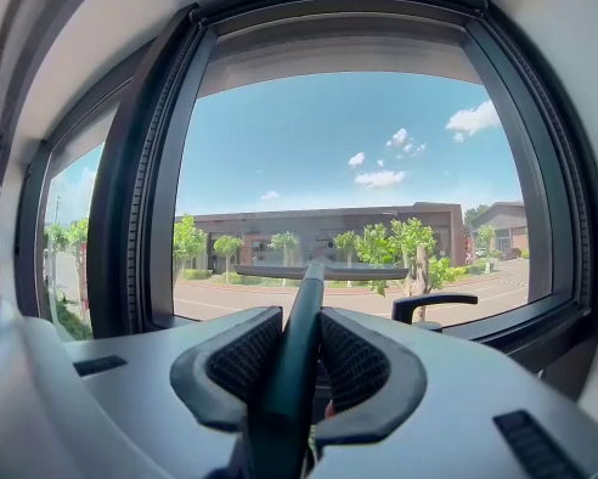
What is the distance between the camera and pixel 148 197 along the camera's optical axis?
0.269m

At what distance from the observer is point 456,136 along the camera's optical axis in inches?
12.52

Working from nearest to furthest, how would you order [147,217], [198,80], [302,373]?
[302,373], [147,217], [198,80]

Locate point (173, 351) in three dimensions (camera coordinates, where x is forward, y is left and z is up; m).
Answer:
(0.054, 0.044, -0.041)

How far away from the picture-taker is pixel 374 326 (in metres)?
0.083

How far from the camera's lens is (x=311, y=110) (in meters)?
0.368

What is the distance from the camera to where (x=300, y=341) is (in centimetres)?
9.7

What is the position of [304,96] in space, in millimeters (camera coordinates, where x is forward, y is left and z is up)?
(366, -12, 342)

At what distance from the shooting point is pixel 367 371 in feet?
0.217

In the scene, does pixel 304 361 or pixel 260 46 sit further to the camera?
pixel 260 46

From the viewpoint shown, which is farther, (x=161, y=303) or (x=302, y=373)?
(x=161, y=303)

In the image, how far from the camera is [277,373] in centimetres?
8.0

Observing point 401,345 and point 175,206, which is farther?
point 175,206

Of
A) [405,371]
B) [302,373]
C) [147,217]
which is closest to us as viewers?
[405,371]

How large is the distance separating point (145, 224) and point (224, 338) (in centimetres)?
31.6

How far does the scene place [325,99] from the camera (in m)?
0.365

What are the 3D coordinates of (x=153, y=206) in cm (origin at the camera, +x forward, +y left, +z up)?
(27.7, 26.0, 5.3)

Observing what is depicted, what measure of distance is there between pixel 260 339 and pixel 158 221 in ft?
1.052

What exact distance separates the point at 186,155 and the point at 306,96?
0.315m

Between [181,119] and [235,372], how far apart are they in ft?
1.476

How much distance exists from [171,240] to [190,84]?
357 mm

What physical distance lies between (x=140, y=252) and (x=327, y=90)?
528 millimetres

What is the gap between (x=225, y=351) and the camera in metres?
0.063
